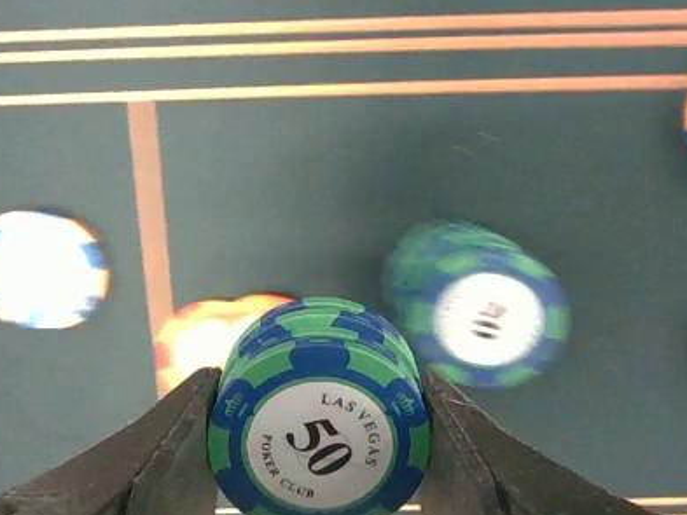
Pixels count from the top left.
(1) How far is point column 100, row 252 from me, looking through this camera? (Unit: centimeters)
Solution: 23.1 cm
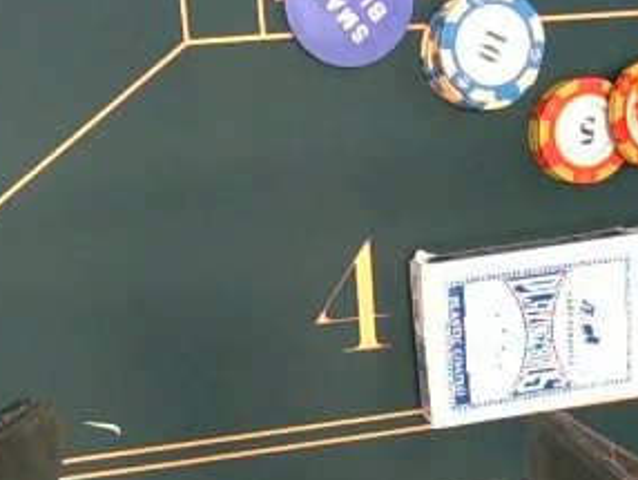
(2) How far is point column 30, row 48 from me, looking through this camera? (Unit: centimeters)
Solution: 31.2 cm
